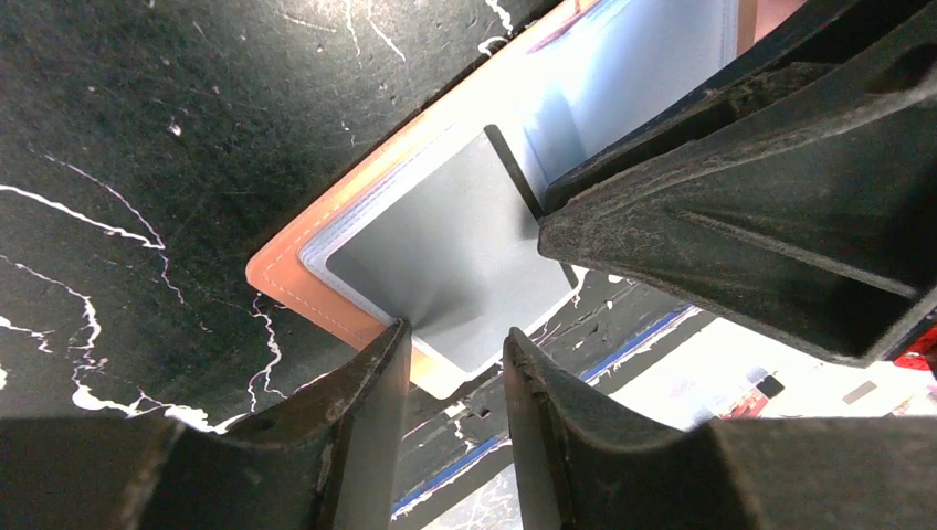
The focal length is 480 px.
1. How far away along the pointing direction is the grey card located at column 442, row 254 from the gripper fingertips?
Approximately 0.9 centimeters.
